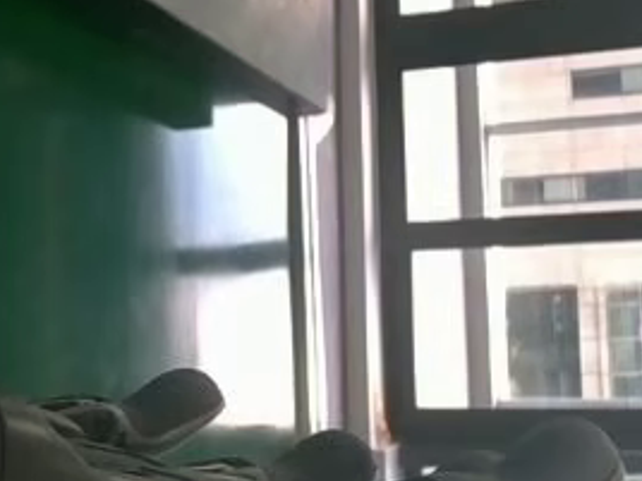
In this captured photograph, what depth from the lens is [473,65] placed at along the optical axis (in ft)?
8.478

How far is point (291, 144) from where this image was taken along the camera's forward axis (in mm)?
721

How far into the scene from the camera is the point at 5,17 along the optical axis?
436mm

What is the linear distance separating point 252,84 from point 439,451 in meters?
1.969

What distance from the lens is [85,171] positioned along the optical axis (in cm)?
49.1

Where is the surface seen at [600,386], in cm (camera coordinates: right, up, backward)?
(63.4, -33.0, -235.1)

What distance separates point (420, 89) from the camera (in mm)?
2642

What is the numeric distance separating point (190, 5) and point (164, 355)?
0.185m

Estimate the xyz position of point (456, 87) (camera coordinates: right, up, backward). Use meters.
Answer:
(0.343, 0.389, -2.597)

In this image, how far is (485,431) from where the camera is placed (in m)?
2.435

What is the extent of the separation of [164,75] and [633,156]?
1989 millimetres

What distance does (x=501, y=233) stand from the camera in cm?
250.0

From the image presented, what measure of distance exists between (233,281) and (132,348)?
122mm

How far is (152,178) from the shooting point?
1.799 ft

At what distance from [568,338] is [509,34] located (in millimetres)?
764

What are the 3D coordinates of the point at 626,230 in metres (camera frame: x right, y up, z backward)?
(0.701, 0.023, -2.363)

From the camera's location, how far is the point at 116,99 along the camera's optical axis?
0.520m

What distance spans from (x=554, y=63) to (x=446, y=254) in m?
0.537
